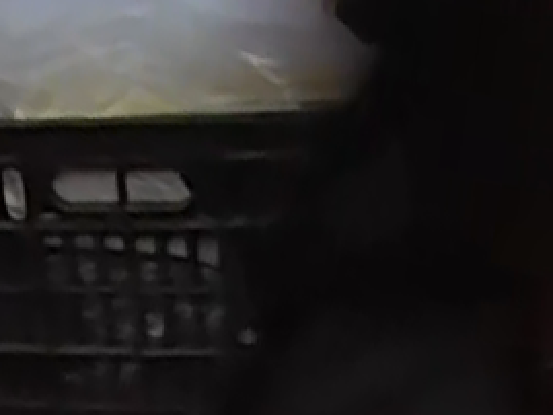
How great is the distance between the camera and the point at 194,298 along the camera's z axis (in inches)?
35.59

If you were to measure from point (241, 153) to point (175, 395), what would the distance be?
0.207m

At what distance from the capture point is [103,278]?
90.4 cm

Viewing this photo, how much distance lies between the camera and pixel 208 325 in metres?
0.909

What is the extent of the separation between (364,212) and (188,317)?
177 millimetres

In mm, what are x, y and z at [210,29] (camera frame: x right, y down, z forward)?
(-40, -109, 861)

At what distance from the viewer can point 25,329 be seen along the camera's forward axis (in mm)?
960

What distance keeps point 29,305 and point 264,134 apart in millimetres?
236

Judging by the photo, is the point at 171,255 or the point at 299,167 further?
the point at 171,255

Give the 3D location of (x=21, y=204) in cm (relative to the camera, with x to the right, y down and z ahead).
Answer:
(-16.0, -0.2, 87.1)

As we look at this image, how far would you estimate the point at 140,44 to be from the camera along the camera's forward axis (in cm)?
89.8

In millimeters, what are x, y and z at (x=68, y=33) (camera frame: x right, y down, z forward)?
(-126, -106, 849)

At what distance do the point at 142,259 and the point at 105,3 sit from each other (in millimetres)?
164

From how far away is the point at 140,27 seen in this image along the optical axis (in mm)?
871

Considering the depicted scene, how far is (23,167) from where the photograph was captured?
863 millimetres

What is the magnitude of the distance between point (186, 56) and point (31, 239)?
0.154 m

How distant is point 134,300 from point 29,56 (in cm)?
17.5

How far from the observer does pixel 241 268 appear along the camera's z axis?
0.876 metres

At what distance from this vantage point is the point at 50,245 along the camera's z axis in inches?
34.77
